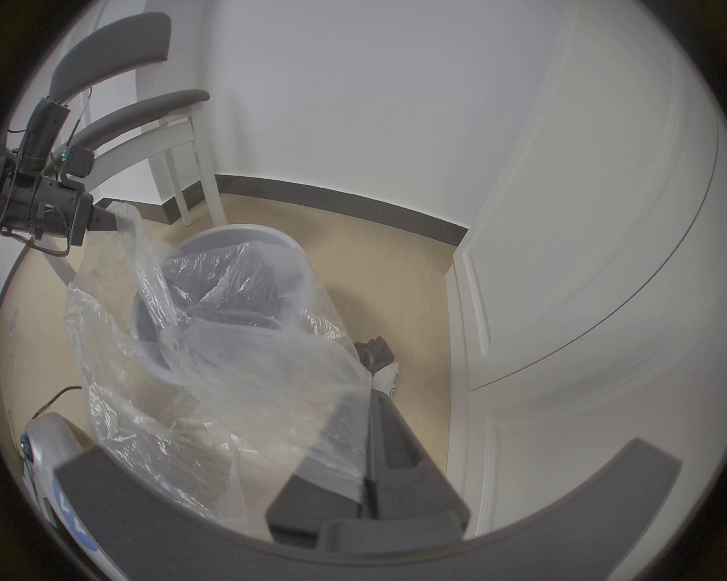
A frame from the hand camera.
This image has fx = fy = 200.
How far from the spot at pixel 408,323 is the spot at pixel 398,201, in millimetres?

Close to 450 mm.

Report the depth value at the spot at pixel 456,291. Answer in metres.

Somewhere near 0.50 m.

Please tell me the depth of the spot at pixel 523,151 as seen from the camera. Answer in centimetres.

Somewhere near 27 cm.

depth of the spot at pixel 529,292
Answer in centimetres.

Roughly 24 cm from the viewpoint.

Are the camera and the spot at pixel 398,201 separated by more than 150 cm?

no

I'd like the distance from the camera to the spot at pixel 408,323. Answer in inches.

That's 19 in.

